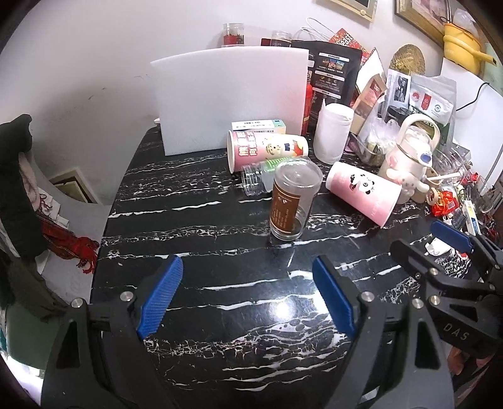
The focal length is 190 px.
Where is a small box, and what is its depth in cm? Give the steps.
Location: (266, 125)
Edges: (231, 124), (286, 127)
Size in the image = √((286 − 231)² + (127 − 124)²) = 55 px
True size ≈ 12.3 cm
Depth = focal length × true size ÷ size in the image = 190 × 12.3 ÷ 55 = 42.5 cm
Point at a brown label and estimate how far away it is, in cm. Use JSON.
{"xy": [285, 203], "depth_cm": 23.6}
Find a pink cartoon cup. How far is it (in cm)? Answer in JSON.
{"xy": [247, 147], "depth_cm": 35.4}
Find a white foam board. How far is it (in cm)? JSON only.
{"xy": [207, 90], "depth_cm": 37.1}
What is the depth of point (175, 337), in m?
0.198
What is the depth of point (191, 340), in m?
0.198
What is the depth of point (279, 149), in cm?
37.1
